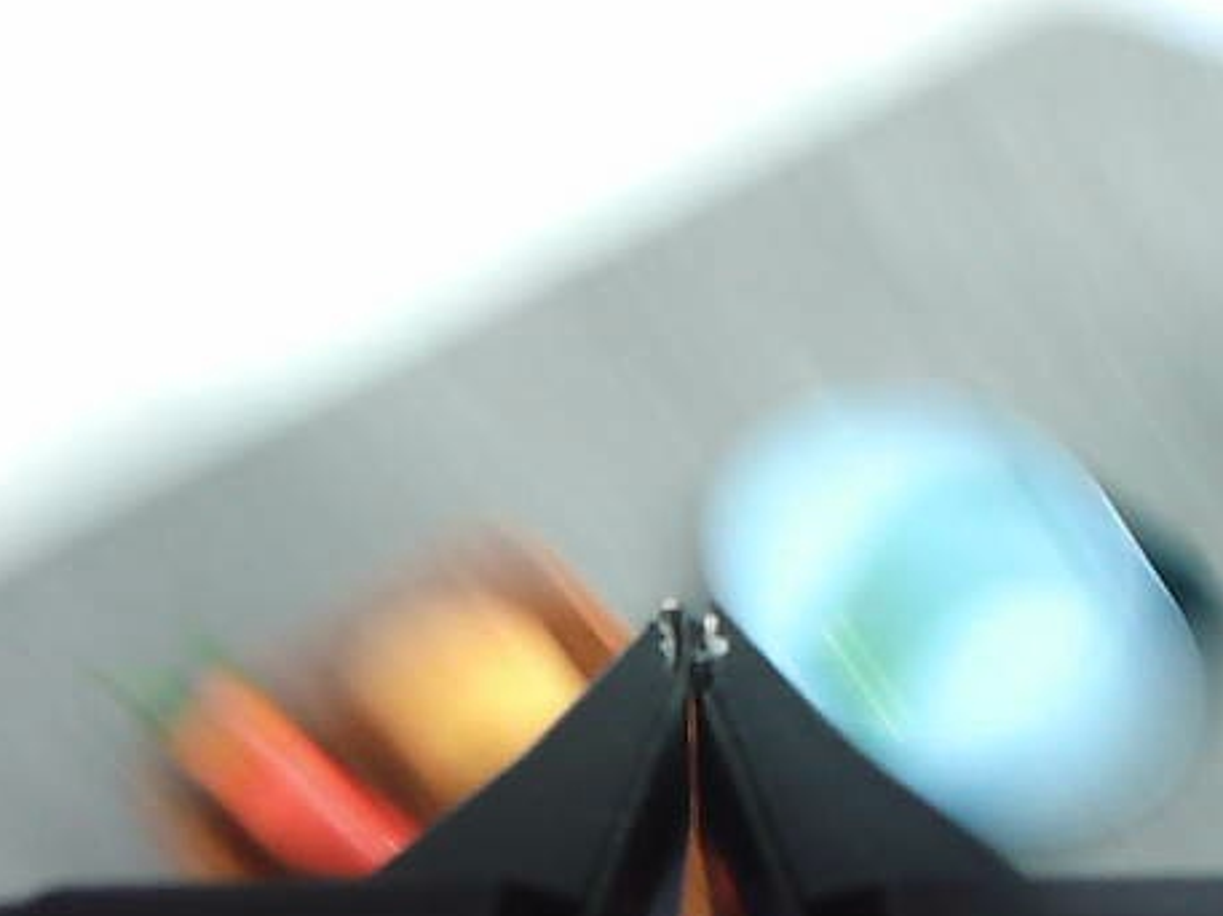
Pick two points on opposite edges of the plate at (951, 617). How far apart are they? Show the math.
Physical span ≈ 27.7 cm
Edge pixels: (779, 418), (1151, 791)
Apparent span = √((1151 − 779)² + (791 − 418)²) = 527 px
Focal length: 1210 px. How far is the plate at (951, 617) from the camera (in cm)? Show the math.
Depth = focal length × physical span ÷ apparent span = 1210 × 27.7 ÷ 527 = 63.6 cm
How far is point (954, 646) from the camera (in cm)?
57.4
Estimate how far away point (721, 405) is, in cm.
71.2
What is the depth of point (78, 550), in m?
0.656
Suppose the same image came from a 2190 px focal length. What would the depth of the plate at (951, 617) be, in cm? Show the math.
Depth = focal length × physical span ÷ apparent span = 2190 × 27.7 ÷ 527 = 115.1 cm
